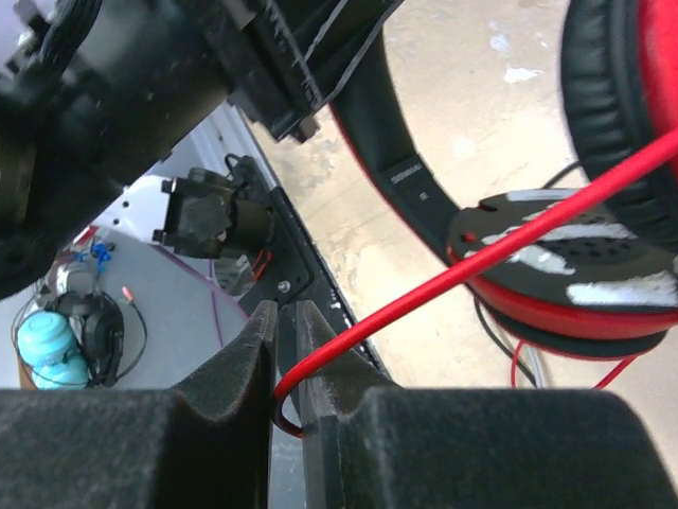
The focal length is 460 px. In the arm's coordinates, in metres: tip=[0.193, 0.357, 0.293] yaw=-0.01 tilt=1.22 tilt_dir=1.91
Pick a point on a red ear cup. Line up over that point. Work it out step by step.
Red ear cup: pixel (646, 55)
Going straight down, the gripper lands at: (543, 329)
Gap right in the image ≈ 0.100 m
Gap up in the image ≈ 0.043 m
Image right, in the arm's axes = (cos(yaw), sin(yaw)) = (cos(-0.01), sin(-0.01)) = (1.000, -0.010)
Image up, in the arm's axes = (-sin(yaw), cos(yaw)) = (0.010, 1.000)
Move = gap right × image right + gap up × image up = 0.100 × (1.000, -0.010) + 0.043 × (0.010, 1.000) = (0.100, 0.042) m
New position = tip + move = (0.193, 0.357) + (0.100, 0.042) = (0.293, 0.399) m
Length of the move = √(0.100² + 0.042²) = 0.108 m
Already lined up (within 0.02 m)? 0.108 ≥ 0.02, so no
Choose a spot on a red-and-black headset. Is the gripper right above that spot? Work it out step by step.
Red-and-black headset: pixel (624, 275)
Going straight down, the gripper lands at: (543, 329)
Gap right in the image ≈ 0.083 m
Gap up in the image ≈ 0.009 m
Image right, in the arm's axes = (cos(yaw), sin(yaw)) = (cos(-0.01), sin(-0.01)) = (1.000, -0.010)
Image up, in the arm's axes = (-sin(yaw), cos(yaw)) = (0.010, 1.000)
Move = gap right × image right + gap up × image up = 0.083 × (1.000, -0.010) + 0.009 × (0.010, 1.000) = (0.083, 0.008) m
New position = tip + move = (0.193, 0.357) + (0.083, 0.008) = (0.276, 0.365) m
Length of the move = √(0.083² + 0.008²) = 0.083 m
Lined up (within 0.02 m)? 0.083 ≥ 0.02, so no
